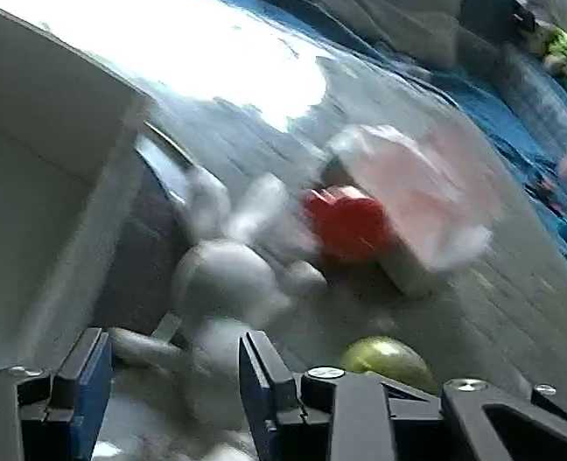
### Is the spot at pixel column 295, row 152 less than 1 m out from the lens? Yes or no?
yes

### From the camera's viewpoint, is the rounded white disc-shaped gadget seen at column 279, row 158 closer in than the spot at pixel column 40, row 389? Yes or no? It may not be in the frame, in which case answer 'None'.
None

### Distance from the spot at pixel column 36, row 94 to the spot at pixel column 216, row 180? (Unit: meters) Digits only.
0.141

